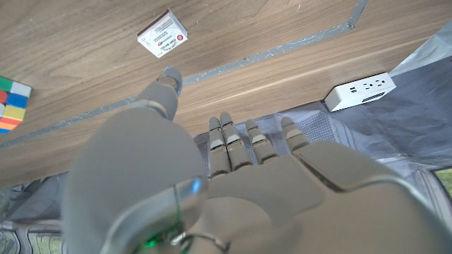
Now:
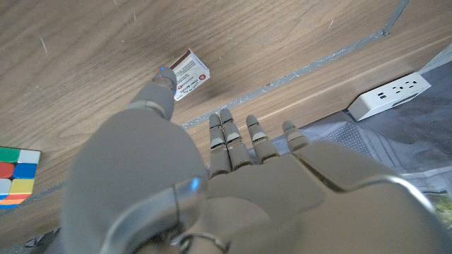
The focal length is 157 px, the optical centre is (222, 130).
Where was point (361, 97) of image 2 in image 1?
[336, 88]
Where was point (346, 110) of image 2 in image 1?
[323, 101]
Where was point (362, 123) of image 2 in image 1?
[334, 114]
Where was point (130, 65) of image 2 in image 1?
[115, 15]
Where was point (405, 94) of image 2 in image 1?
[373, 91]
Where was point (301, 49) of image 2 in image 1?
[273, 27]
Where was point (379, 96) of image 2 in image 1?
[351, 90]
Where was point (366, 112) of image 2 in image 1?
[338, 103]
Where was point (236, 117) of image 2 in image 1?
[216, 89]
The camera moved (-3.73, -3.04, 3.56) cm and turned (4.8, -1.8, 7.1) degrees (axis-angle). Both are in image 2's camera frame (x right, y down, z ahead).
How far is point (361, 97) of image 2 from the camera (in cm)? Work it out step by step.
Same point in image 1: (336, 88)
Lens distortion: small
Corrected for the turn = (336, 88) rotated by (-4.8, 1.8, -7.1) degrees = (336, 87)
Parallax in x = 336 - 361 = -25 px
Pixels from centre = 336 - 222 = 114 px
Depth = (focal length · move right - pixels from centre · move ahead) / parallax = (157 · (-3.73) - 114 · 3.56) / (-25) = (-585.61 - 405.84) / (-25) = -991.45 / (-25) = 39.7 cm
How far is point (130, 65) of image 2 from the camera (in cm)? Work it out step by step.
Same point in image 1: (115, 15)
Lens distortion: small, but non-square pixels can throw off triangulation
Depth by eye ≈ 15.4 cm
